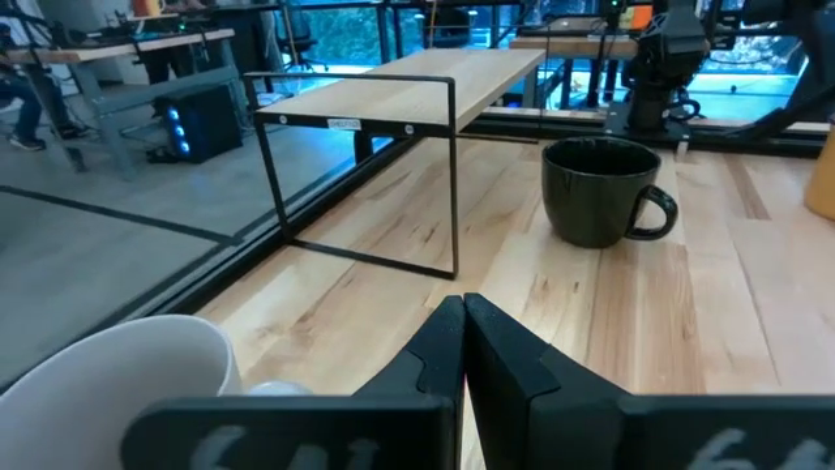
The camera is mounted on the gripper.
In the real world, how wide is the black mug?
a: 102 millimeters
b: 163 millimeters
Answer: a
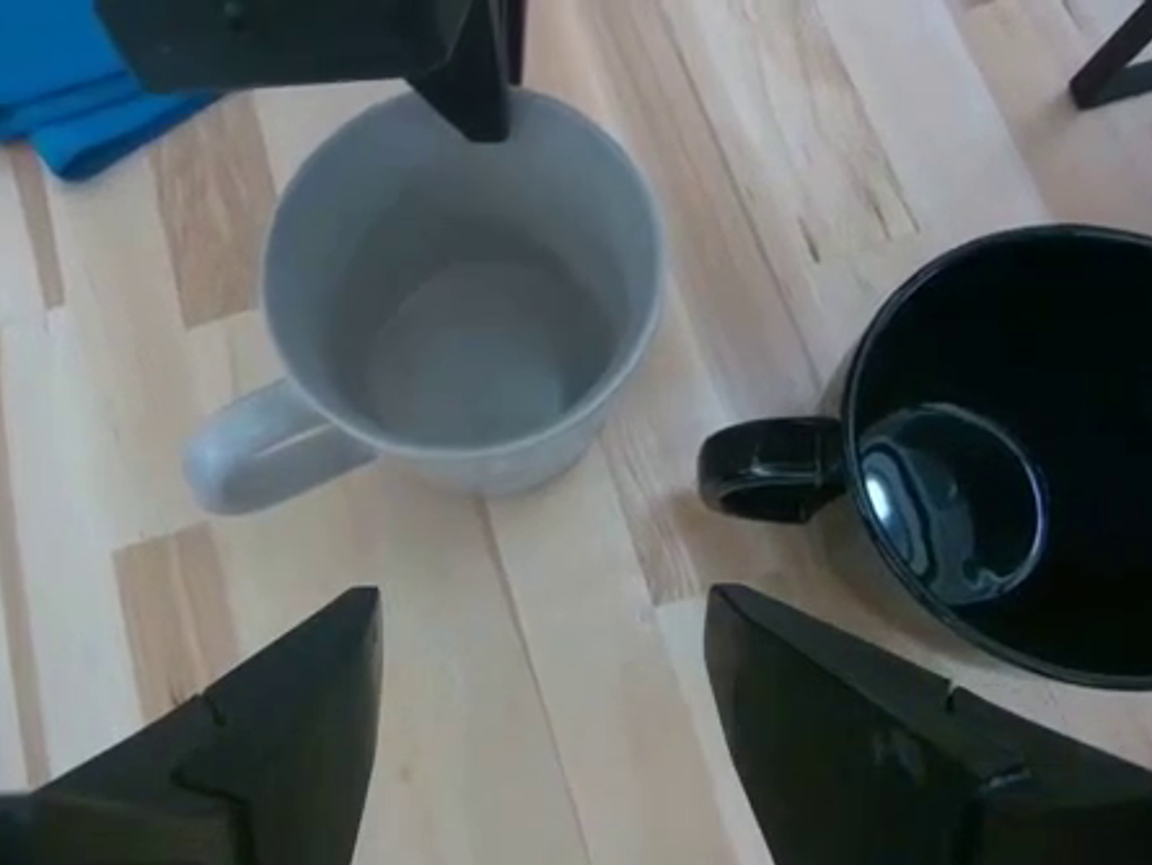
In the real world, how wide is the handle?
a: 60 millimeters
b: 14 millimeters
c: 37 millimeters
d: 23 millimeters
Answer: c
